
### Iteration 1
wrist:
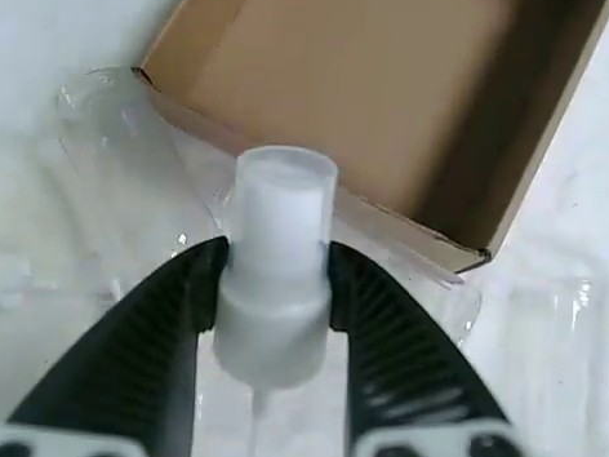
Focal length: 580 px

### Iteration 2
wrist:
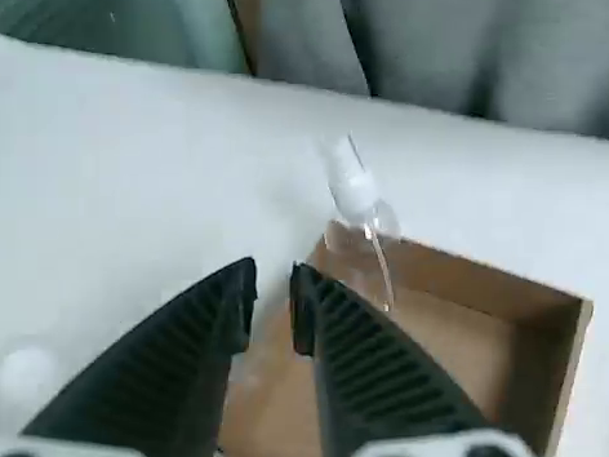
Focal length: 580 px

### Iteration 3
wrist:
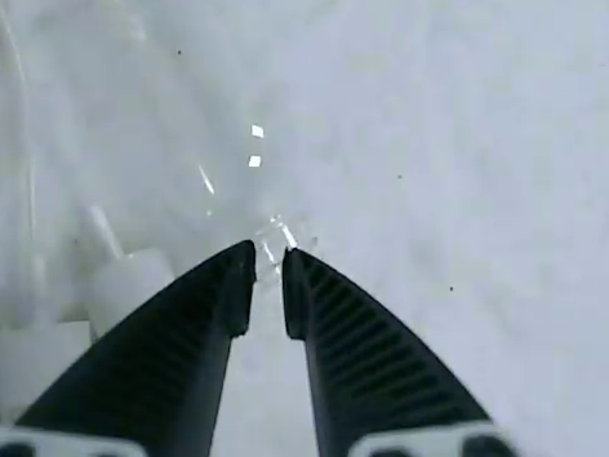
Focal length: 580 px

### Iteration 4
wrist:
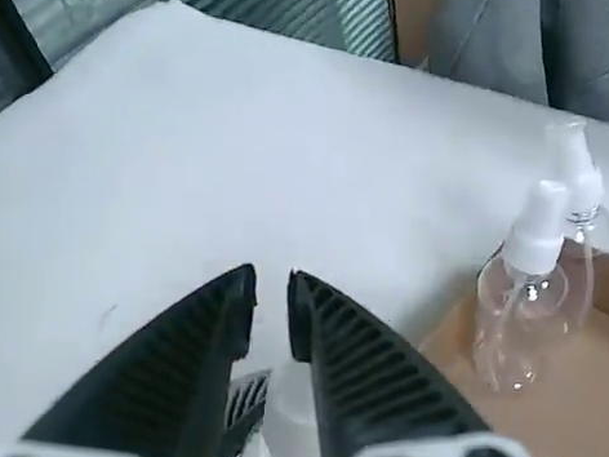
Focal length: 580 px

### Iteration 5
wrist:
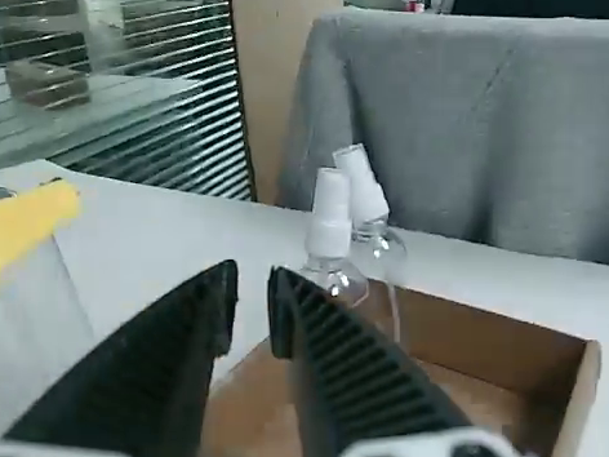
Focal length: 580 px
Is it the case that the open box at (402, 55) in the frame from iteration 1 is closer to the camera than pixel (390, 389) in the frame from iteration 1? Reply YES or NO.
NO.
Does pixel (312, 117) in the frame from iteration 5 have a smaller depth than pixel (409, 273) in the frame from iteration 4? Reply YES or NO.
NO.
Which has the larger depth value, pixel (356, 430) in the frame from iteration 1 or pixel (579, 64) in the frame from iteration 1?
pixel (579, 64) in the frame from iteration 1
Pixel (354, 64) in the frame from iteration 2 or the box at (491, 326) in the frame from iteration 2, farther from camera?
pixel (354, 64) in the frame from iteration 2
